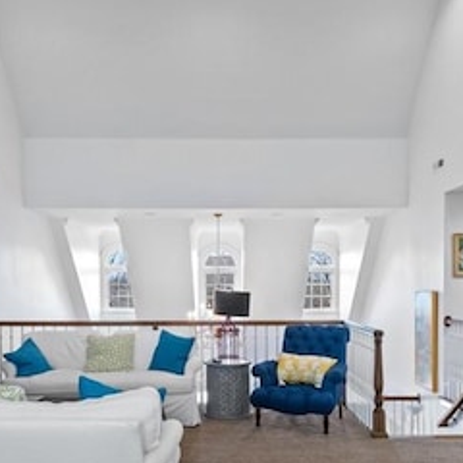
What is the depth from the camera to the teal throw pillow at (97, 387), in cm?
323.4
